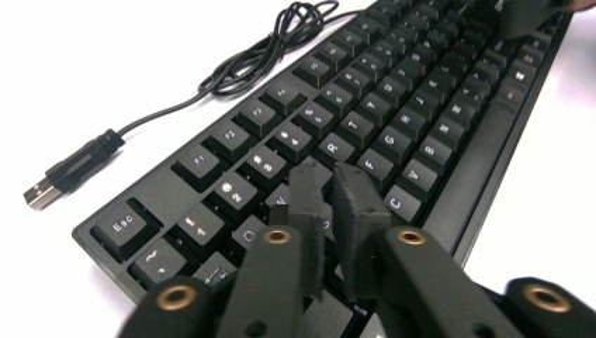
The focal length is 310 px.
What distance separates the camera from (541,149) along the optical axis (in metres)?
0.183

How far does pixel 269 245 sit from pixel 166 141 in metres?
0.119

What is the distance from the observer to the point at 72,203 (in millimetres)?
137

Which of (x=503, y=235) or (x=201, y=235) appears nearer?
(x=201, y=235)

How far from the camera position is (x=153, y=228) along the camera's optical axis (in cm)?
11.6

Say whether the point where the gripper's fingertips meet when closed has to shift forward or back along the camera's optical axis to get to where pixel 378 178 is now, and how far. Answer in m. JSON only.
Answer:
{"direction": "forward", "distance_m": 0.025}

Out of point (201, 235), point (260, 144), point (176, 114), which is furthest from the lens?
point (176, 114)

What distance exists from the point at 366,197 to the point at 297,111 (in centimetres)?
8.5

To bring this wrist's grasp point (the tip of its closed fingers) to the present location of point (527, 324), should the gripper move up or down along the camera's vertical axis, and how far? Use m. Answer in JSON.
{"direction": "down", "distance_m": 0.019}

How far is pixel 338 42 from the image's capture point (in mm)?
190

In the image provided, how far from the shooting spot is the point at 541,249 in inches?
5.73

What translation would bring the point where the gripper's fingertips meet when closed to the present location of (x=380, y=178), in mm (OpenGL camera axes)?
(27, 2, -25)

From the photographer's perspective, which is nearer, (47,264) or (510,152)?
(47,264)

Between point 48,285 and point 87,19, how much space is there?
18.4cm

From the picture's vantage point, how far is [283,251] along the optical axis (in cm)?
6.3

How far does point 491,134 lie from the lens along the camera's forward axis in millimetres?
162

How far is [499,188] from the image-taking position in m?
0.164

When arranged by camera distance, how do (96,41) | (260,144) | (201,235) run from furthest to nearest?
(96,41)
(260,144)
(201,235)

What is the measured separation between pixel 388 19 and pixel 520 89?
9.5 centimetres

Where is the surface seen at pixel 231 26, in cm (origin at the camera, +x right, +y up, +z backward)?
(-4.8, 10.5, -22.3)

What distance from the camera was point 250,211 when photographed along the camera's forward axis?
4.93 inches

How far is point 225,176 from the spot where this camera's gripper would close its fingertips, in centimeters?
4.5

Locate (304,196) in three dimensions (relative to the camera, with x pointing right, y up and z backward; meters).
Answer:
(0.002, -0.008, -0.082)

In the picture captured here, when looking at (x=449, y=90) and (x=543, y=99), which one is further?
(x=543, y=99)

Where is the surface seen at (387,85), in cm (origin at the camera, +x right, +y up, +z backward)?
(5.1, 4.7, -17.2)

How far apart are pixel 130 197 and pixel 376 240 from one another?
9.9 centimetres

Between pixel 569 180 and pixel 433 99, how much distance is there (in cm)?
9.1
